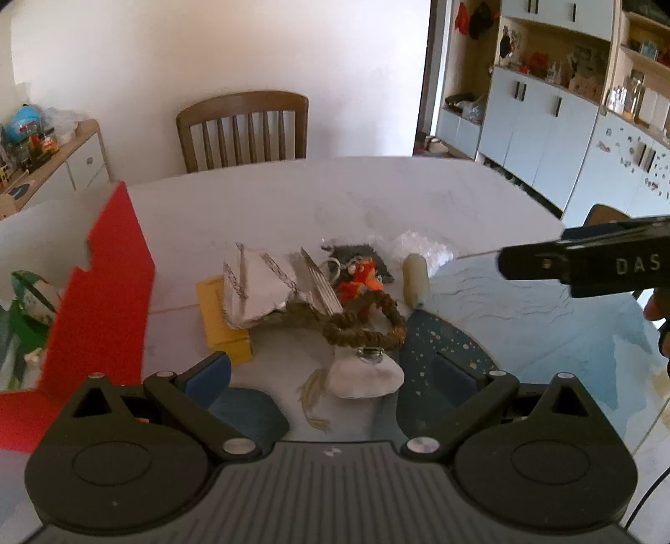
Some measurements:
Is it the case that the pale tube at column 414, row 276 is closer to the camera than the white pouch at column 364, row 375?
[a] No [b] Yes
[a] No
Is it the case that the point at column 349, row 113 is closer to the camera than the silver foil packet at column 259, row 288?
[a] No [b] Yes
[a] No
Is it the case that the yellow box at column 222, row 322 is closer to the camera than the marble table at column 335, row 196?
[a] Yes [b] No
[a] Yes
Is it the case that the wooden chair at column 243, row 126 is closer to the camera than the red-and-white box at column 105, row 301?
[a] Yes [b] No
[b] No
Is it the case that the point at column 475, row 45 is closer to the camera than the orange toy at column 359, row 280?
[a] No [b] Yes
[a] No
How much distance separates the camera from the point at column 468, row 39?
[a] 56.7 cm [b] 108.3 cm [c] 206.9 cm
[c] 206.9 cm
